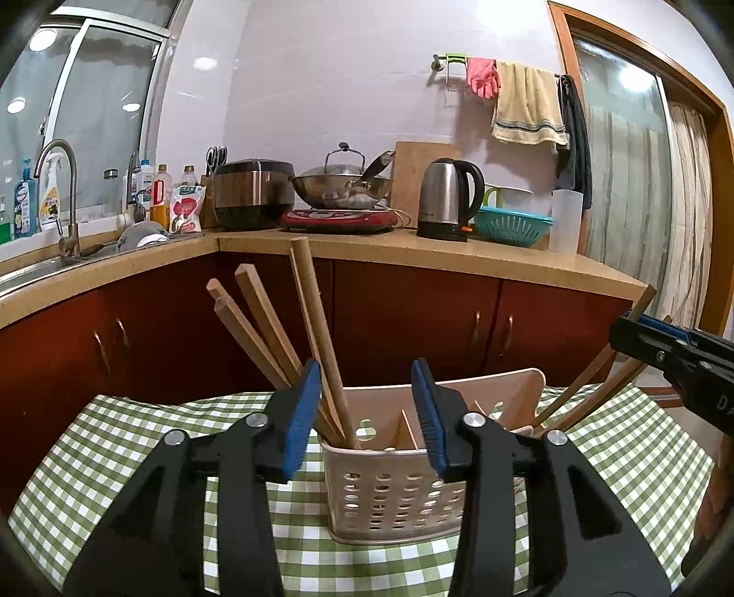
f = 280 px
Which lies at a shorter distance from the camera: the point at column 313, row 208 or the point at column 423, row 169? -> The point at column 313, row 208
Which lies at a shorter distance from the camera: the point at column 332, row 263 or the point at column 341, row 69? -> The point at column 332, row 263
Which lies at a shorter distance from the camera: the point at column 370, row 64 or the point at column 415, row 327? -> The point at column 415, row 327
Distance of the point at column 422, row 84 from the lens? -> 90.4 centimetres
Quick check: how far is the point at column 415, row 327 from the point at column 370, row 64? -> 112.8 centimetres
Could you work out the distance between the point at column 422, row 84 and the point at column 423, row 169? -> 39.7 centimetres
